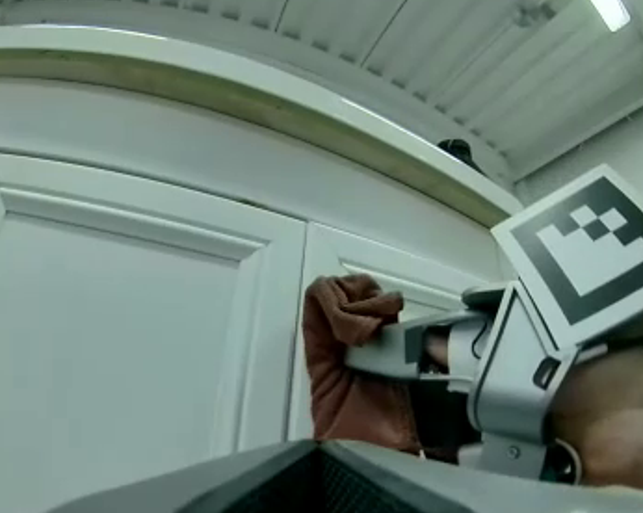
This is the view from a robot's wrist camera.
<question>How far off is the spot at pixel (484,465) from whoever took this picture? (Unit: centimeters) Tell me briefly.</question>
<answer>The camera sees the spot at pixel (484,465) at a depth of 9.1 centimeters.</answer>
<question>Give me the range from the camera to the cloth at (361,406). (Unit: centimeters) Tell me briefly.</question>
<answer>The distance between the lens and the cloth at (361,406) is 15.3 centimeters.</answer>
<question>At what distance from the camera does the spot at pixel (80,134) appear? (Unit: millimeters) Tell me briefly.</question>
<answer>In camera coordinates, the spot at pixel (80,134) has a depth of 189 millimeters.</answer>
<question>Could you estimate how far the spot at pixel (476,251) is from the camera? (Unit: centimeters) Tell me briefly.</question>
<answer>The spot at pixel (476,251) lies at roughly 35.2 centimeters from the camera.</answer>
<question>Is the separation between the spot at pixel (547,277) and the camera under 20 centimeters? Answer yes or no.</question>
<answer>Yes</answer>
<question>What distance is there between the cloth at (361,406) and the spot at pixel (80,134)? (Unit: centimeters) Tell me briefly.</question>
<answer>The 3D distance between the cloth at (361,406) and the spot at pixel (80,134) comes to 30.6 centimeters.</answer>
